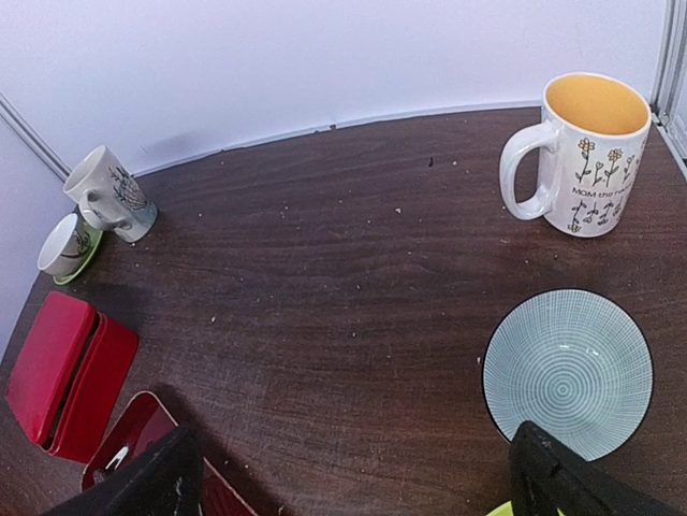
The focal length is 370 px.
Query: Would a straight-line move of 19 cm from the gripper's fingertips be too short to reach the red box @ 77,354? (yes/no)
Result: Yes
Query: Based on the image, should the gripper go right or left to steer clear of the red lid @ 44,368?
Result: Right
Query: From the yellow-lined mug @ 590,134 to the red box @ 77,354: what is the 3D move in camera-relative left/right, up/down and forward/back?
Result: Left 45.8 cm, then down 18.8 cm, then forward 12.0 cm
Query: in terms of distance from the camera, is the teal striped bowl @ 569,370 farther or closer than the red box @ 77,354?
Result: Closer
